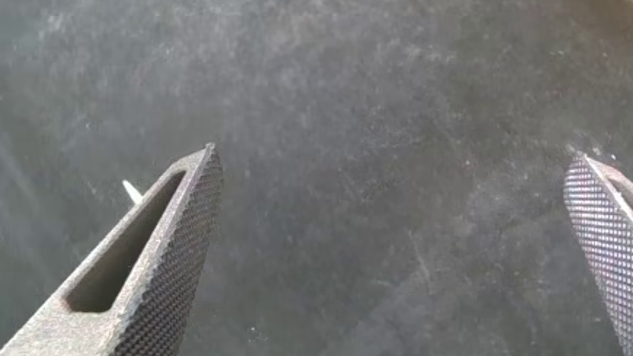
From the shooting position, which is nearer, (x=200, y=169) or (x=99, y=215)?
(x=200, y=169)

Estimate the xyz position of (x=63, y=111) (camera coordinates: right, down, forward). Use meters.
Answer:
(-0.149, -0.039, 0.293)

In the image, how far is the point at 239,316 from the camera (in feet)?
0.791

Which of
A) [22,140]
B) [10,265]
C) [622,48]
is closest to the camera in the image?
[622,48]

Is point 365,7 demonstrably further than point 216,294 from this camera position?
Yes

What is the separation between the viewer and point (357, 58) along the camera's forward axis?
0.270 meters

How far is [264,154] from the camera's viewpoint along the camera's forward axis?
0.264 m

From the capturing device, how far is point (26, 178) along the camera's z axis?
0.931 feet

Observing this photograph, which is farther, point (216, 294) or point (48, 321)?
point (216, 294)

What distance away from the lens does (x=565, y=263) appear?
0.719ft

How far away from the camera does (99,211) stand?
27.1cm

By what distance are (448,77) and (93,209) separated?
8.24 inches

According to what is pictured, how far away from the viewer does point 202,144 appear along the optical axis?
0.891 feet

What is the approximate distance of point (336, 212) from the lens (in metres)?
0.247

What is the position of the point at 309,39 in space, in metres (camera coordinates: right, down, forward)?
(-0.004, -0.080, 0.278)

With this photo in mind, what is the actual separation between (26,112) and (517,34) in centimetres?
29.0

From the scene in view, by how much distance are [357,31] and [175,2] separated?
0.116 metres

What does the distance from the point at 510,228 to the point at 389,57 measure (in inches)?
4.54

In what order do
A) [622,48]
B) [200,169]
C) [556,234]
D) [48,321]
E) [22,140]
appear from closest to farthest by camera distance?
[48,321] < [200,169] < [556,234] < [622,48] < [22,140]

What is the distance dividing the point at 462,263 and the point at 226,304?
4.76 inches

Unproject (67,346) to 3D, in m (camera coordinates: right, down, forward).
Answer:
(-0.040, 0.027, 0.078)

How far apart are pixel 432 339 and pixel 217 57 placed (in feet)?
0.650

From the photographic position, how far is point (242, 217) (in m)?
0.256
